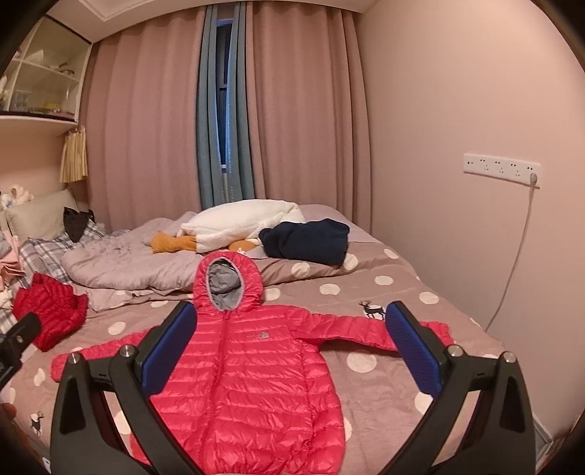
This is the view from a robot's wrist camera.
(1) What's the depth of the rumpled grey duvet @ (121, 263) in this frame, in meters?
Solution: 0.81m
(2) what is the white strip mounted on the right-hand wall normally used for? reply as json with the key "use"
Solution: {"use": "plugging in electrical devices to give them power"}
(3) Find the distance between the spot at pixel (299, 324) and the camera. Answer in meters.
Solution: 0.52m
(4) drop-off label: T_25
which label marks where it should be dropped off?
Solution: it should be dropped off at T_25.
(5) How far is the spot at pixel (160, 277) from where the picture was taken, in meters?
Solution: 0.70m
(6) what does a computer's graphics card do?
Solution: it handles the work of drawing images and video for the screen.
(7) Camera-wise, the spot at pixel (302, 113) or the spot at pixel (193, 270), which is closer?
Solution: the spot at pixel (193, 270)
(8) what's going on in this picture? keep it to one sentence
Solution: a puffy hooded jacket is spread out with its sleeves wide on a bed, with bedding and tall curtains behind it and a gripper's dark fingers in the foreground.
